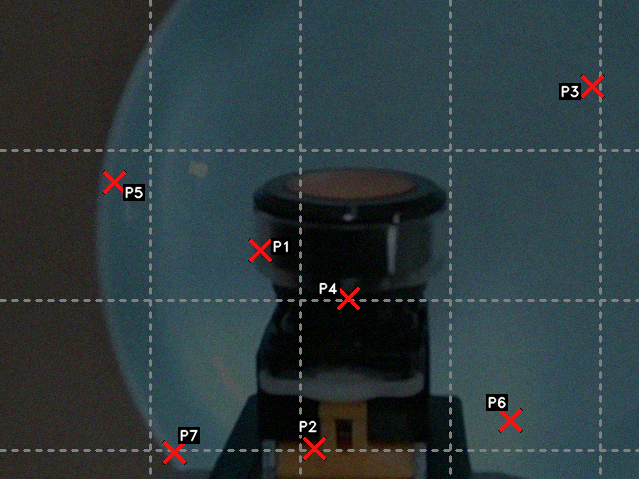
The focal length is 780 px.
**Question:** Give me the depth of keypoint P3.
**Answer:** 19.1 cm.

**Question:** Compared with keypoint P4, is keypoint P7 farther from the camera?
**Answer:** Yep.

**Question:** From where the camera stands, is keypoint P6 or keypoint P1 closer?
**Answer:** Keypoint P1.

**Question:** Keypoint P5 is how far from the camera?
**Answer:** 19.2 cm.

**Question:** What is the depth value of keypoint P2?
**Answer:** 13.4 cm.

